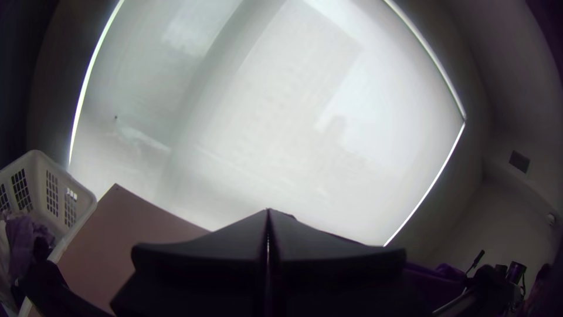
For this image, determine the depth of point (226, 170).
It's roughly 77.3 centimeters from the lens.
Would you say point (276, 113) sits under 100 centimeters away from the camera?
Yes
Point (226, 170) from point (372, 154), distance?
roughly 64.3 centimeters
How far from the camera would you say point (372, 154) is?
83.5 centimeters.
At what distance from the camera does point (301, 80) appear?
68.5 centimeters or so.
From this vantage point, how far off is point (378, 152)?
I'd say 83.7 centimeters.
